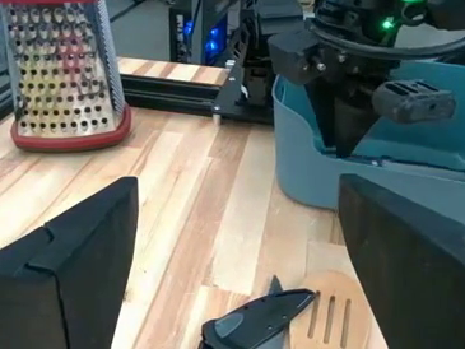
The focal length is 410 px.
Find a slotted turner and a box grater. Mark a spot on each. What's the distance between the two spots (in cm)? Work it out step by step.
Slotted turner: pixel (333, 325), depth ≈ 33.0 cm
Box grater: pixel (71, 111), depth ≈ 51.5 cm
Gap in the image plane ≈ 32.3 cm
Depth gap = 51.5 - 33.0 = 18.5 cm
Straight-line distance = √(gap in the image plane² + depth gap²) = √(32.3² + 18.5²) = 37.2 cm
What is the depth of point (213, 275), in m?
0.372
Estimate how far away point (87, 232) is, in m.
0.072
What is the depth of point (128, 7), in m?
3.903
